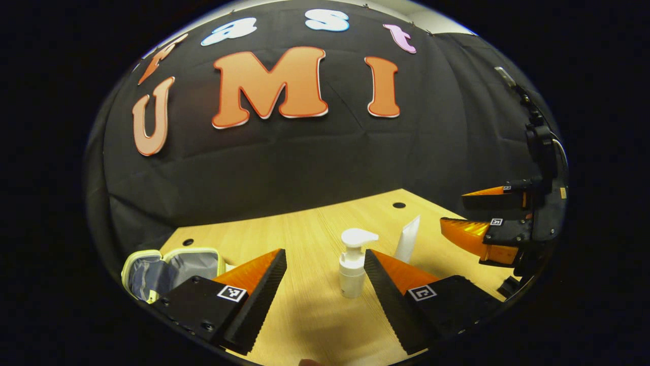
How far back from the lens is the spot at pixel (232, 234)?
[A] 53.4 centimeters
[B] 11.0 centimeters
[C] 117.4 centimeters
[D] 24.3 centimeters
A
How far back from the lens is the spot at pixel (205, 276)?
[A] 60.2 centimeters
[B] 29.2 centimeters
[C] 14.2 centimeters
B
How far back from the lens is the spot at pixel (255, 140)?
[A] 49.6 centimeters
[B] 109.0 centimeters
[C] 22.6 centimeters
A
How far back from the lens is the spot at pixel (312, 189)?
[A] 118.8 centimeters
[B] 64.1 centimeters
B
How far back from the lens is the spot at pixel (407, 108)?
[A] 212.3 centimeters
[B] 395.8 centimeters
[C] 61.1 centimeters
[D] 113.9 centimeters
C
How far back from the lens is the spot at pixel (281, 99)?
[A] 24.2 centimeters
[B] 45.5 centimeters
B
